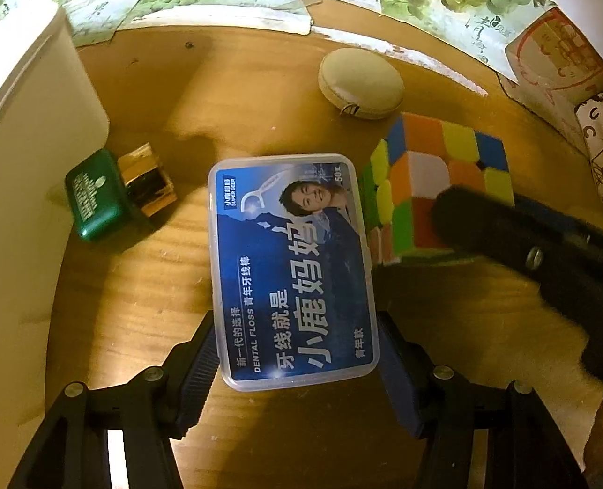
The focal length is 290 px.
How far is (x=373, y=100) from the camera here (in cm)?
14.5

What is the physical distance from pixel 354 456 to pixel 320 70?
220 millimetres

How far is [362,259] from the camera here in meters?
0.106

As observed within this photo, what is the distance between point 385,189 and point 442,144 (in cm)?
3.1

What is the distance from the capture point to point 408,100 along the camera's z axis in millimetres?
167

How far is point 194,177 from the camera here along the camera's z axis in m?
0.136

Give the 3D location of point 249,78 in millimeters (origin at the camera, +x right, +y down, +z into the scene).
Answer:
(-31, -100, 151)

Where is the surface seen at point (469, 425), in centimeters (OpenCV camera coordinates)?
(4.3, 4.6, 5.3)

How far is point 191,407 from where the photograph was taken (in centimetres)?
7.3

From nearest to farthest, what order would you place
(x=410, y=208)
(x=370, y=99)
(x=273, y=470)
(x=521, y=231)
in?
(x=521, y=231), (x=410, y=208), (x=273, y=470), (x=370, y=99)

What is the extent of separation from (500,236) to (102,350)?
173 mm

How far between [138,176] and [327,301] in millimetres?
88

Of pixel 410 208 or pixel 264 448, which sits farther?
pixel 264 448

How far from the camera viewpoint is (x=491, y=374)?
0.483 ft

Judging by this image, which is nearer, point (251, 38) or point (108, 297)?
point (108, 297)

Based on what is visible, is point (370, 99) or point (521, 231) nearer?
point (521, 231)

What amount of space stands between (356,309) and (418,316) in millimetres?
62

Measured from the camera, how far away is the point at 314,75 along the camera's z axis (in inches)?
6.22

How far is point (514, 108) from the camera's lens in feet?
0.633

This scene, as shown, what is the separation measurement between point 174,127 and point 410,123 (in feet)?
0.395

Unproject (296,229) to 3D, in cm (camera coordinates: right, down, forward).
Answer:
(-0.2, -0.5, 10.5)

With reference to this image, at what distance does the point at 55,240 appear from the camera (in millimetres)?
104

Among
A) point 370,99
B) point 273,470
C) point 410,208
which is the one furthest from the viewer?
point 370,99
